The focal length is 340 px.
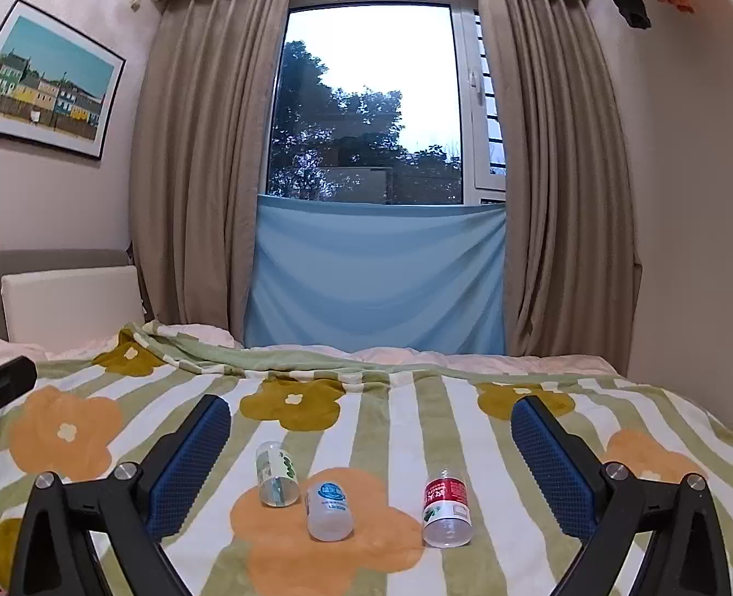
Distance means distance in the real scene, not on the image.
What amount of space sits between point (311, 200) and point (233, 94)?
1.829 feet

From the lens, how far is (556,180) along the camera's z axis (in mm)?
1024

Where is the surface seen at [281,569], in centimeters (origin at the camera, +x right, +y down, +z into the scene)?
(-10.4, 32.8, 29.8)

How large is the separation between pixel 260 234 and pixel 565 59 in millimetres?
1512

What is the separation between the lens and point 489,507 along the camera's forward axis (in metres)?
0.415

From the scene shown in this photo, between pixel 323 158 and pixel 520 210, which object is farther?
pixel 323 158

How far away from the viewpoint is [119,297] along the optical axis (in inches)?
40.37

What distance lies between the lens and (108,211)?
106.8 cm

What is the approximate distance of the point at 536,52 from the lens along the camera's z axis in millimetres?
941

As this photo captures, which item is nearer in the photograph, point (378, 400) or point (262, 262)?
point (378, 400)

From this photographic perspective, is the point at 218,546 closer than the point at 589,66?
Yes

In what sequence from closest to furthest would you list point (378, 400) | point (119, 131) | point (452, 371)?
point (378, 400)
point (452, 371)
point (119, 131)

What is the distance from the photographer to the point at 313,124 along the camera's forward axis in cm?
130.0

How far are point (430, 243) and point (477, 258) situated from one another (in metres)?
0.203

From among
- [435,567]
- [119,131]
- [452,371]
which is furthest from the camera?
[119,131]

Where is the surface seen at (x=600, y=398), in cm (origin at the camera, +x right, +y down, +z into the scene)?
(54.9, 23.5, 62.6)

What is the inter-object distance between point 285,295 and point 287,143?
655 mm

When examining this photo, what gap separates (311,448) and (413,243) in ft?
3.062

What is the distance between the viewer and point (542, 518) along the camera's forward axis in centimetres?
36.0

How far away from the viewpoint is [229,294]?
4.048ft

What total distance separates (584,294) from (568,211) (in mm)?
334

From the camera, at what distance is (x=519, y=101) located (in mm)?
1020

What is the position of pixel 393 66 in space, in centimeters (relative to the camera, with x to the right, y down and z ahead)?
(12.0, -104.0, 125.1)
